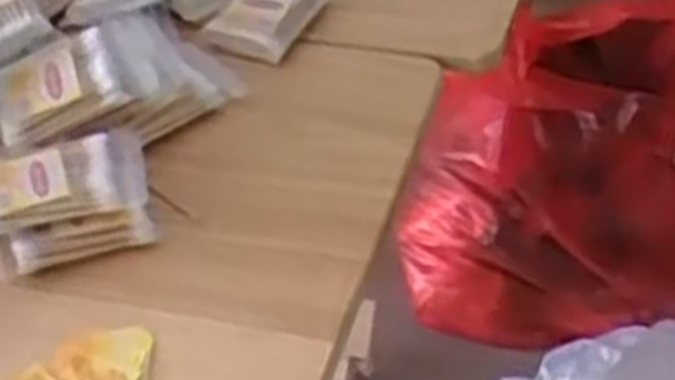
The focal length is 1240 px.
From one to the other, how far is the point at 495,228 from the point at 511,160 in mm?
75

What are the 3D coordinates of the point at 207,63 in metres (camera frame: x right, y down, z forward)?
(-0.081, -0.079, 0.778)

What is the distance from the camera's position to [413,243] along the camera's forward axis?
1298 mm

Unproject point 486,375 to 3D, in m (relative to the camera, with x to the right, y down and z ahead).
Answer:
(0.151, 0.188, 1.252)

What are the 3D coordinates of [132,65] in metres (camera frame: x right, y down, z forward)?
(-0.120, -0.074, 0.736)

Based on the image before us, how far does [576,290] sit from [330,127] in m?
0.558

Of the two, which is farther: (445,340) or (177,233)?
(445,340)

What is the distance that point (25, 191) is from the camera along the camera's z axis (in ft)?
2.209

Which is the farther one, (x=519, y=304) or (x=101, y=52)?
(x=519, y=304)

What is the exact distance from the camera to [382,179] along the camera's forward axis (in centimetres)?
70.7

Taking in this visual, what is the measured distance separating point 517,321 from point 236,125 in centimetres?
57.7

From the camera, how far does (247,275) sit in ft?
2.176

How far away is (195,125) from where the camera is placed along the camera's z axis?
746 millimetres

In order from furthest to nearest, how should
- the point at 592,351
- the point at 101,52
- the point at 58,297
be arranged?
the point at 592,351, the point at 101,52, the point at 58,297

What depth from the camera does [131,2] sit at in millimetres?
772

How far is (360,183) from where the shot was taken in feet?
2.312

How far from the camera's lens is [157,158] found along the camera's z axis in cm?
72.7

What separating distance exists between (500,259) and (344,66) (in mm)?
506

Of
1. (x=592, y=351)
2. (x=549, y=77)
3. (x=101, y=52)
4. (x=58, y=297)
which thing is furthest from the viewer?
(x=549, y=77)

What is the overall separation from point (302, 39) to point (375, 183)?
13.8cm

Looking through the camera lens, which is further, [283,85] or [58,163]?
[283,85]

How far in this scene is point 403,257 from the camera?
1300mm

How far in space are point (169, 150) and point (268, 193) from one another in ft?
0.224
